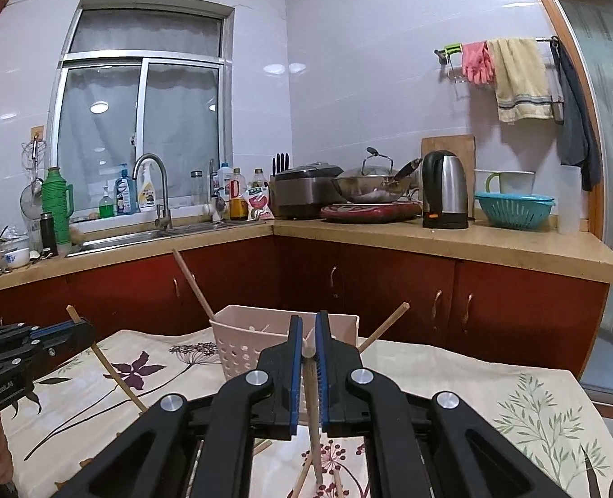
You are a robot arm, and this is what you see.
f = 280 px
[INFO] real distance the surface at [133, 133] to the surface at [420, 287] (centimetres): 163
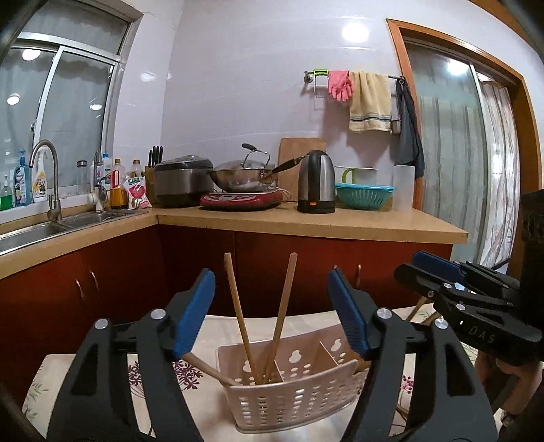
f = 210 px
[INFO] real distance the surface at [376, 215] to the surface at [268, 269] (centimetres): 44
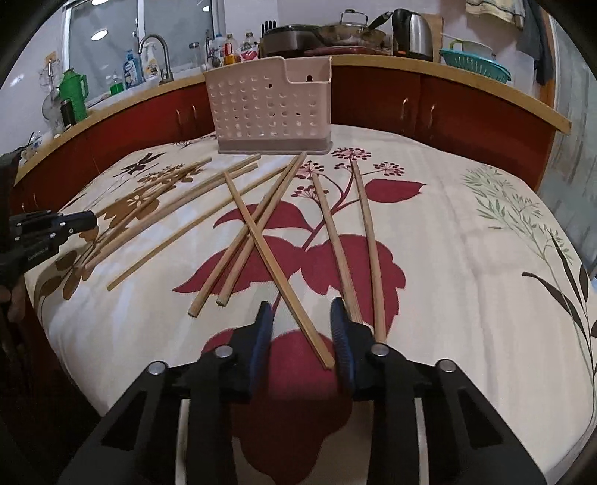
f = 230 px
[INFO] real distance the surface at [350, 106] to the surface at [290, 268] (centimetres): 69
